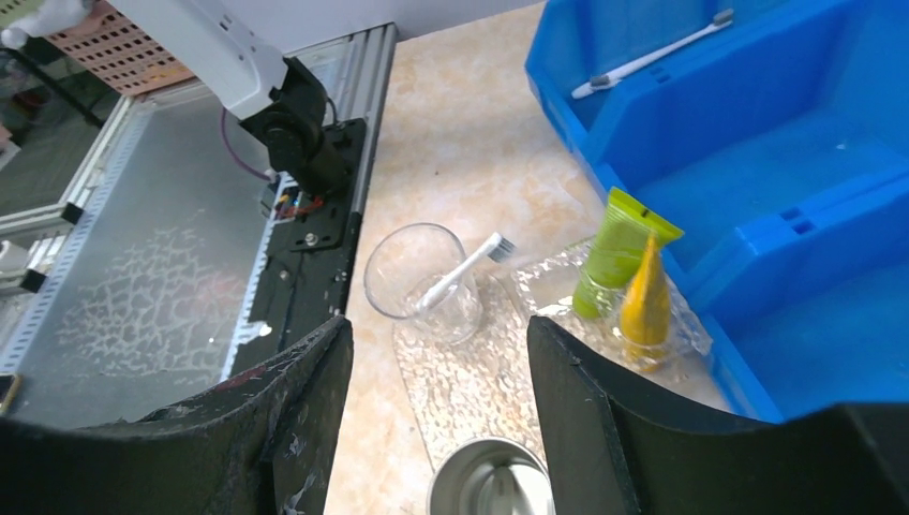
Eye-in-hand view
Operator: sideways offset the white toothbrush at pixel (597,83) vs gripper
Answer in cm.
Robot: right: 16.0cm
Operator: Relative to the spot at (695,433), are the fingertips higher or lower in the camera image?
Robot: higher
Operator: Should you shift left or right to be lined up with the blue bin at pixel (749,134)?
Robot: right
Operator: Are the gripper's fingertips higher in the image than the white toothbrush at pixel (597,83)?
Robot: no
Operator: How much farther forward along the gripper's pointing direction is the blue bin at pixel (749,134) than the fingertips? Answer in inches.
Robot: 10.9in
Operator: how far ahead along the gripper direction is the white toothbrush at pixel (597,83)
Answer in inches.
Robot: 15.4in
